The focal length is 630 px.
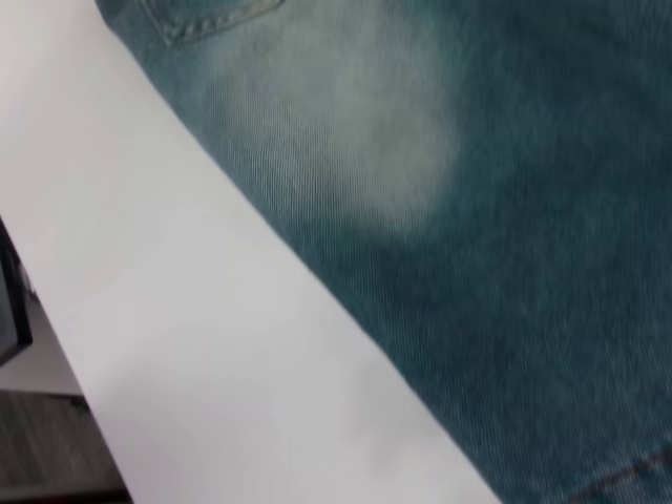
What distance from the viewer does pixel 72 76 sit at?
1.217ft

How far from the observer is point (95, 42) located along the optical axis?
0.368 meters

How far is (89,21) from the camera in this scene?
1.227 feet

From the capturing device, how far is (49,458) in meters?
1.171

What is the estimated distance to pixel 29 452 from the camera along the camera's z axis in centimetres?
119.8

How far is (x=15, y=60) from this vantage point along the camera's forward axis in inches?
15.78

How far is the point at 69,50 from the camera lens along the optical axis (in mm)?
377

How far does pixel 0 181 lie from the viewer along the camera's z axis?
382 millimetres

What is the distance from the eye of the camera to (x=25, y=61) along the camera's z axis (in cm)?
39.6
